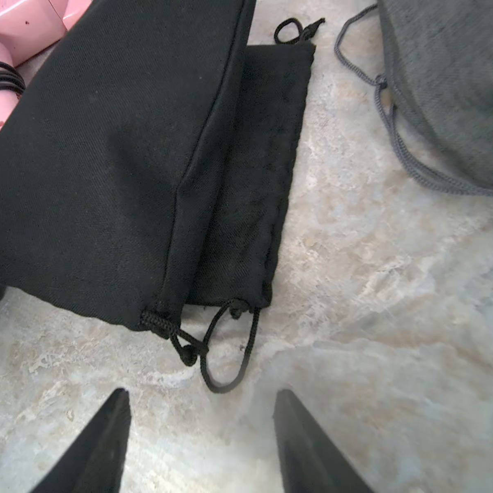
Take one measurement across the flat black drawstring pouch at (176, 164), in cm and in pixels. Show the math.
Physical size: about 20.0 cm
Opposite edges: (22, 94), (285, 214)
Apparent size = sqrt((285 - 22)^2 + (214 - 94)^2) = 289 px
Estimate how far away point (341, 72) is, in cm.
24.1
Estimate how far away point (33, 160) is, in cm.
18.2
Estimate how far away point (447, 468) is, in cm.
14.6
